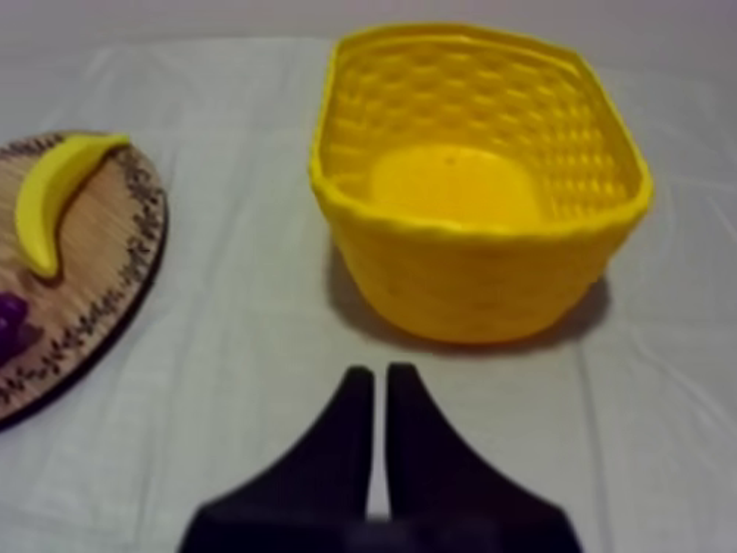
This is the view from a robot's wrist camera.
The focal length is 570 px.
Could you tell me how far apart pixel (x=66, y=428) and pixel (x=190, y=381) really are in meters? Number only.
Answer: 0.080
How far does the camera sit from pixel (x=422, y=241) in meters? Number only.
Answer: 0.253
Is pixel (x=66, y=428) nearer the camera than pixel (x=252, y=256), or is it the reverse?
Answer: pixel (x=66, y=428)
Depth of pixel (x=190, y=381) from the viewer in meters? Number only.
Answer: 0.309
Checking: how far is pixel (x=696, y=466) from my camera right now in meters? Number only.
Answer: 0.270
